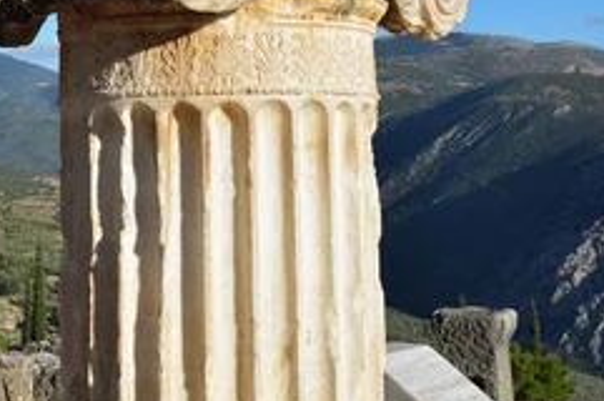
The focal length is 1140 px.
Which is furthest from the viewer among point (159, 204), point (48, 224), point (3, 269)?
point (48, 224)

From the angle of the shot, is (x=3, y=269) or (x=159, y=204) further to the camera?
(x=3, y=269)

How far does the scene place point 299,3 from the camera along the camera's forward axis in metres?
2.73

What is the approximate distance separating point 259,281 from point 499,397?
7.58 m

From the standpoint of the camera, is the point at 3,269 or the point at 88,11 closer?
the point at 88,11

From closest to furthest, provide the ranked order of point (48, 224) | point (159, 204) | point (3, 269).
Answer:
point (159, 204) → point (3, 269) → point (48, 224)

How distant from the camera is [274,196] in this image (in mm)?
2717

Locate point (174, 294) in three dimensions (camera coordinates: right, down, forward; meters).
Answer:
(-0.30, 0.22, 2.68)

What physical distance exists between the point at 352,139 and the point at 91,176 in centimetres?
66

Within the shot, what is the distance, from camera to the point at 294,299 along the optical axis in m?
2.72

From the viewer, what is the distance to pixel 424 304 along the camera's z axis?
224 feet

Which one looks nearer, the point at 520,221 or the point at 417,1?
the point at 417,1

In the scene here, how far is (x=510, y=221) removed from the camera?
72.4 m

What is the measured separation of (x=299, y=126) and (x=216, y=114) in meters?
0.20

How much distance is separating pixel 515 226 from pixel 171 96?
70421 mm

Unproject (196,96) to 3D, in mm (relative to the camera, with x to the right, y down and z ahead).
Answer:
(-244, -243, 2665)

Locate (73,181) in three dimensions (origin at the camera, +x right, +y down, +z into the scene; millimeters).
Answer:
(-577, -46, 2872)

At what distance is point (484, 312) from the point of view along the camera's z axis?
10.1m

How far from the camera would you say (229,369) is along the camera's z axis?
8.89 feet

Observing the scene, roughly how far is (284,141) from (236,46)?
251 mm

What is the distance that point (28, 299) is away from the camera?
89.9 feet

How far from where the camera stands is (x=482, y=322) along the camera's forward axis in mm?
10066

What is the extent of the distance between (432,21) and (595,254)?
6077 centimetres
